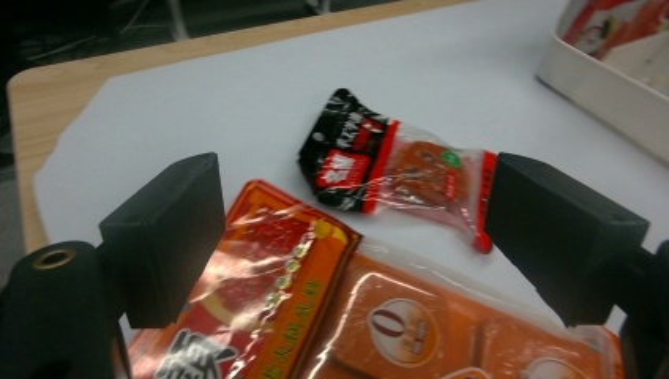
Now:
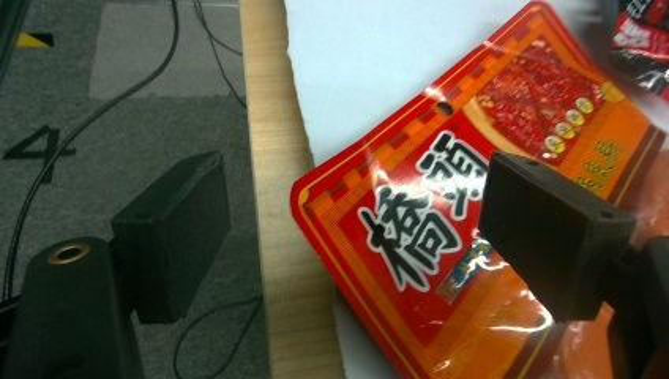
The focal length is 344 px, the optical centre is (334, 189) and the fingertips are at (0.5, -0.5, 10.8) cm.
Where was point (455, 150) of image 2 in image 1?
[189, 345]
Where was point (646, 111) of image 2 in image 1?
[355, 225]
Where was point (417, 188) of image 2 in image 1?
out of view
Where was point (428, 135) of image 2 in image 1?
[167, 339]
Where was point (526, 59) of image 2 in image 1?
[254, 227]
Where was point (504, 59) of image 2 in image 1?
[235, 235]
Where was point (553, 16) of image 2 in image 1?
[267, 186]
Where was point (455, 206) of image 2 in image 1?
out of view
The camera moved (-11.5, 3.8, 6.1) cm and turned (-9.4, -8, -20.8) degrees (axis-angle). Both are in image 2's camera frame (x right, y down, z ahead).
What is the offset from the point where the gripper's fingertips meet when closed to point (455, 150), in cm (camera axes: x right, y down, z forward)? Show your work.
Same point in image 1: (189, 345)
Lens distortion: small
Corrected for the turn = (189, 345) rotated by (9.4, 8, 20.8) degrees = (216, 230)
Disparity in x = 216 − 455 = -239 px
Pixels from centre = 216 − 334 = -118 px
Depth = (focal length × move right − pixels from centre × move ahead) ÷ disparity = (344 × (-11.5) − (-118) × 6.1) ÷ (-239) = (-3956 − (-719.8)) ÷ (-239) = -3236.2 ÷ (-239) = 13.5 cm
Right of the camera = (x − centre x) × depth ÷ focal length = (455 − 334) × 13.5 ÷ 344 = 4.7 cm
Down from the camera = (y − centre y) × depth ÷ focal length = (150 − 189) × 13.5 ÷ 344 = -1.5 cm
Offset = (right, down, depth) − fingertips = (4.7, -1.5, 13.5) − (0.5, -0.5, 10.8) = (4.2, -1.0, 2.7) cm
Would the fingertips close on that exact spot? no
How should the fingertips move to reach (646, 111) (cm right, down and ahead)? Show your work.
Same point in image 1: (355, 225)
Lens distortion: small
Corrected for the turn = (355, 225) rotated by (9.4, 8, 20.8) degrees = (399, 184)
Disparity in x = 399 − 646 = -247 px
Pixels from centre = 399 − 334 = 65 px
Depth = (focal length × move right − pixels from centre × move ahead) ÷ disparity = (344 × (-11.5) − 65 × 6.1) ÷ (-247) = (-3956 − 396.5) ÷ (-247) = -4352.5 ÷ (-247) = 17.6 cm
Right of the camera ≈ 16.1 cm
Down from the camera ≈ -4.1 cm
Offset = (right, down, depth) − fingertips = (16.1, -4.1, 17.6) − (0.5, -0.5, 10.8) = (15.6, -3.6, 6.8) cm
Would the fingertips close on that exact spot? no
